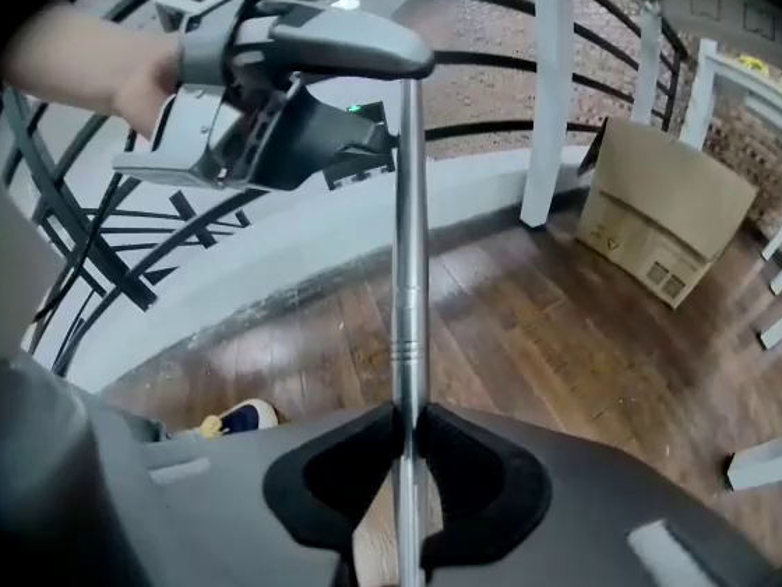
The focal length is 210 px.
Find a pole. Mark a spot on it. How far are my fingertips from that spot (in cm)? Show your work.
Where the fingertips would meet: pixel (400, 405), depth ≈ 10.7 cm
Pole: pixel (409, 239), depth ≈ 10.7 cm
Forward = object depth - fingertip depth = 10.7 - 10.7 = 0.0 cm
Right of the fingertips ≈ 0.5 cm
Down from the fingertips ≈ -8.8 cm
Straight-line distance = sqrt(forward^2 + right^2 + down^2) = sqrt(0.0^2 + 0.5^2 + (-8.8)^2) = 8.8 cm
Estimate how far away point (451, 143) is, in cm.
44.2
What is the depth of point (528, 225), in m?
0.48
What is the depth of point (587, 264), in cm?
38.3
